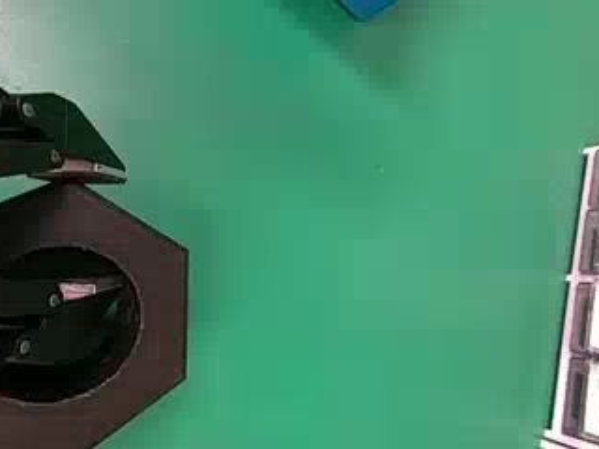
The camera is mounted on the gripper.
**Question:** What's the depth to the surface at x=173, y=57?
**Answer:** About 0.203 metres.

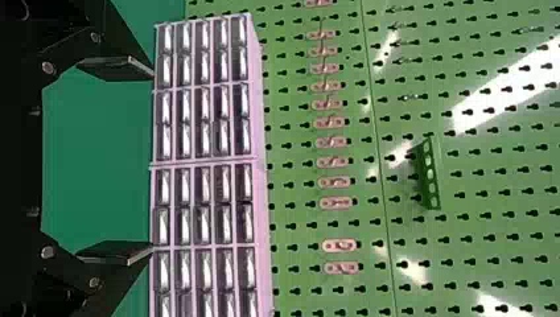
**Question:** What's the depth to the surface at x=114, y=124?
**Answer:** About 0.487 metres.

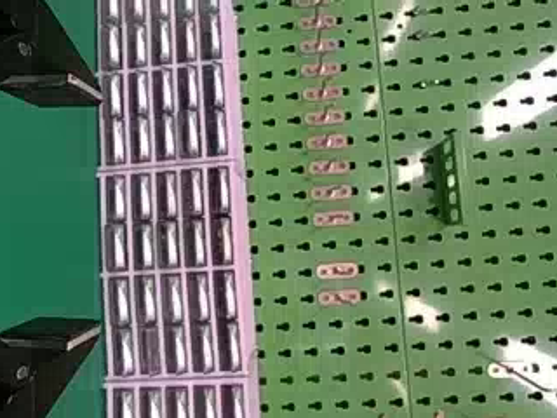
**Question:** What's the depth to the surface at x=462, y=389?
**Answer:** About 0.682 metres.

